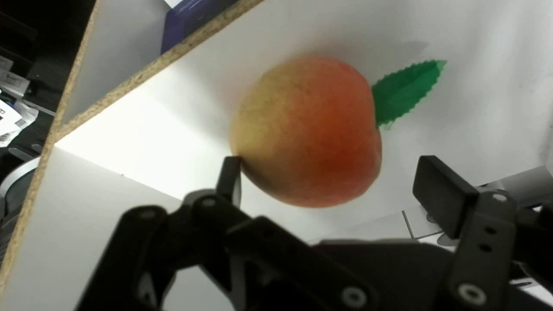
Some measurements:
Euclidean distance point (233, 210) to the plushie seen at (311, 138) - 0.055 m.
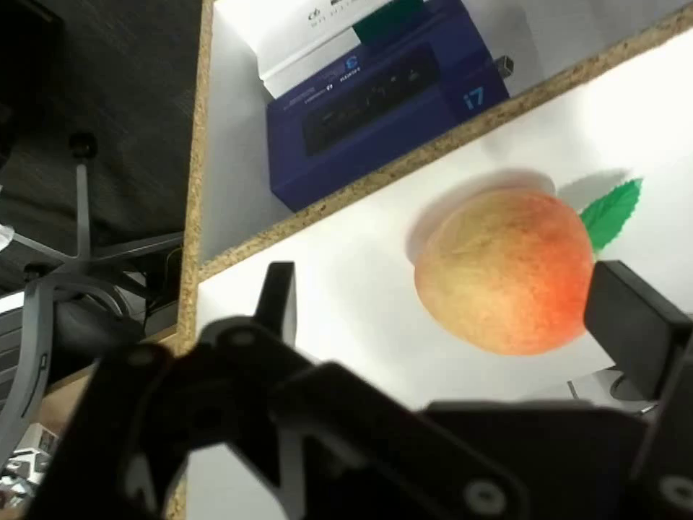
Euclidean distance point (600, 423) to point (354, 393) - 0.043 m.
